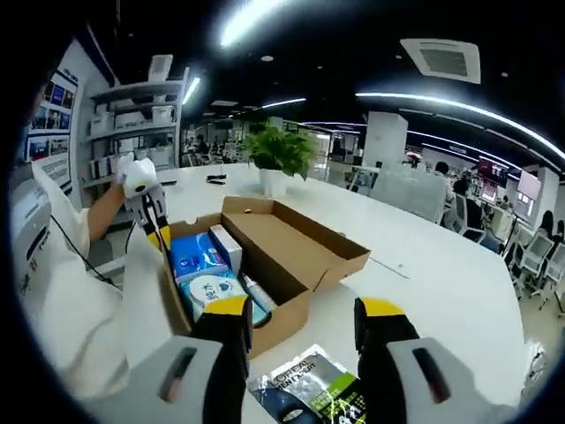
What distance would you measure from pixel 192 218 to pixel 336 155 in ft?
18.68

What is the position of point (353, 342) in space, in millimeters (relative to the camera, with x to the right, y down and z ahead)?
(88, 199, 233)

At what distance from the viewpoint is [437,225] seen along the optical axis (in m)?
0.79

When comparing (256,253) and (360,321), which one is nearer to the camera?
(360,321)

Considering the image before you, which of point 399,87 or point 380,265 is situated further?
point 399,87

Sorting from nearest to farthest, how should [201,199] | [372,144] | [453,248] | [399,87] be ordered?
[453,248], [201,199], [399,87], [372,144]

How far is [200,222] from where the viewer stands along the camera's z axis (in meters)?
0.38

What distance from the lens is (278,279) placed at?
10.64 inches

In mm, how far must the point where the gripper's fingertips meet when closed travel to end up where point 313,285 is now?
114

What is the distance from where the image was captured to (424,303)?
1.000 ft

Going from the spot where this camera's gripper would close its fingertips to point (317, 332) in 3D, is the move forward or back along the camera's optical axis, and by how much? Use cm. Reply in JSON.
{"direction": "forward", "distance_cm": 12.4}

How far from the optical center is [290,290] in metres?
0.25

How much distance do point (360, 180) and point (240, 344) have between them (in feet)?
15.66

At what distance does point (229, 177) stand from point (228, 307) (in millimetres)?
1254

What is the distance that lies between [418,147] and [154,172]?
21.903ft

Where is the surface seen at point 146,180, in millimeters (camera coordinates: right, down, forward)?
(-271, -62, 246)

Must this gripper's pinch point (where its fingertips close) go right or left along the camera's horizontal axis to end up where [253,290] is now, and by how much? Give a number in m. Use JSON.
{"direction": "left", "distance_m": 0.083}

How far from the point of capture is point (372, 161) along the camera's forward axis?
5.30 metres

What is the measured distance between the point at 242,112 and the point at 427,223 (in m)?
5.99

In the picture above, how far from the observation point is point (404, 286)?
14.27 inches

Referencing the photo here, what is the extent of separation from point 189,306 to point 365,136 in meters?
6.06

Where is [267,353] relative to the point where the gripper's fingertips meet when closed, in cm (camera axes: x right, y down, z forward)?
(-5.3, 14.0, 7.9)

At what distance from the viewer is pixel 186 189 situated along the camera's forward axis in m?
0.86

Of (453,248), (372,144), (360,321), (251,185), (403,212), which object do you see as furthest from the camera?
(372,144)

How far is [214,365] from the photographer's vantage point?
0.149ft

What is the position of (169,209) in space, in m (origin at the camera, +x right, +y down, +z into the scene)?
(-0.500, -0.022, 0.603)
